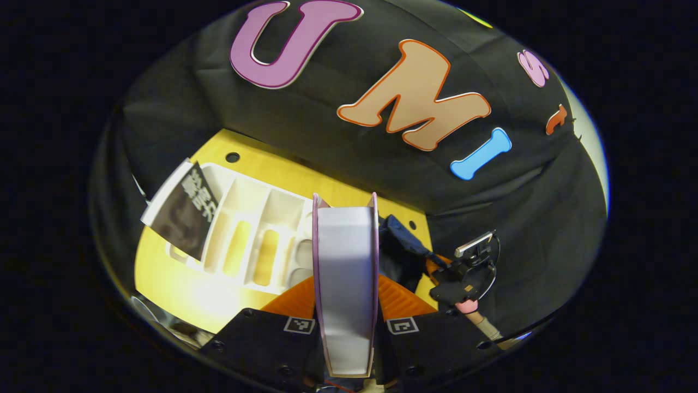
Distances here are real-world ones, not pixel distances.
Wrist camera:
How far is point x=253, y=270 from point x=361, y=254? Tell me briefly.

Around 42.3 centimeters, point to point.

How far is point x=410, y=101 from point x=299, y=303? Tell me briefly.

Around 44.6 centimeters, point to point.

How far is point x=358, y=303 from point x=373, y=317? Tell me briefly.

Around 1.5 centimeters, point to point.

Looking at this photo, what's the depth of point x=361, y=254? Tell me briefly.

Somewhere near 9.6 centimeters.

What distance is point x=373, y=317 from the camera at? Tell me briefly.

Approximately 8.3 centimeters.

